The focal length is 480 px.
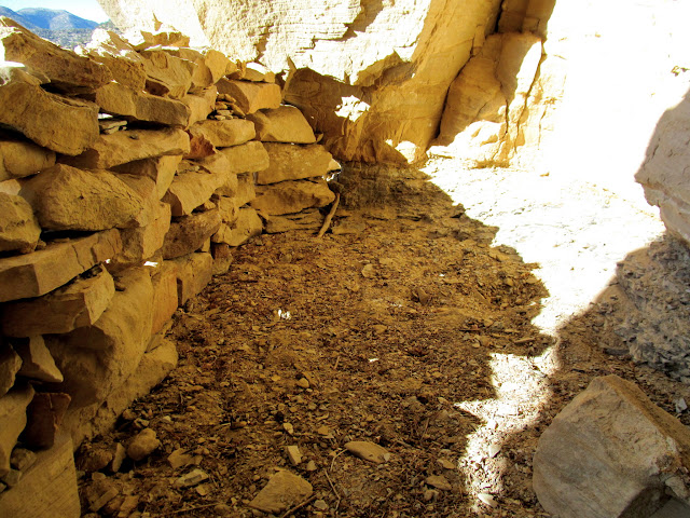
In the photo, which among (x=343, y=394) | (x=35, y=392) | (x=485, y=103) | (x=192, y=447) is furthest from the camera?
(x=485, y=103)

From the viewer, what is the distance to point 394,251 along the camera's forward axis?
418cm

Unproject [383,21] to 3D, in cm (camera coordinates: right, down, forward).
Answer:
(31, -194, 393)

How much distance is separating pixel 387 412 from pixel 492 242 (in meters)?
2.32

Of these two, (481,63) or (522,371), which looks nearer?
(522,371)

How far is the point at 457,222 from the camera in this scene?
4520mm

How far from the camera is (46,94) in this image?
167cm

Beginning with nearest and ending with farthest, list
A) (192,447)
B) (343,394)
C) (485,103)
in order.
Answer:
(192,447) → (343,394) → (485,103)

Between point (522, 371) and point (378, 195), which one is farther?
point (378, 195)

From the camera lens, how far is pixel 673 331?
2.65 metres

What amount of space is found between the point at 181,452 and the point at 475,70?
4.23 metres

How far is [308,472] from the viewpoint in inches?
79.0

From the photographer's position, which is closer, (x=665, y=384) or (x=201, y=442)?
(x=201, y=442)

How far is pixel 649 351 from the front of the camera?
2678mm

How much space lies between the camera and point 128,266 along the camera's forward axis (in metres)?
2.27

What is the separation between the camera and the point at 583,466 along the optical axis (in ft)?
5.84

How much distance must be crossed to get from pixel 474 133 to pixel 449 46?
0.83 metres

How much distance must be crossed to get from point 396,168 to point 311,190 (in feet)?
2.95

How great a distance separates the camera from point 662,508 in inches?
65.9

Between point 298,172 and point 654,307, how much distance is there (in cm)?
305

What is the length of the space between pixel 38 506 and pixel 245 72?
3450 millimetres

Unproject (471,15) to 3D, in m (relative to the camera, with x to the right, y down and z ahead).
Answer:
(1.15, -2.21, 4.36)

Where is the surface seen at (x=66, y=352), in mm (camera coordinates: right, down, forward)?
(-1059, 354, 1826)
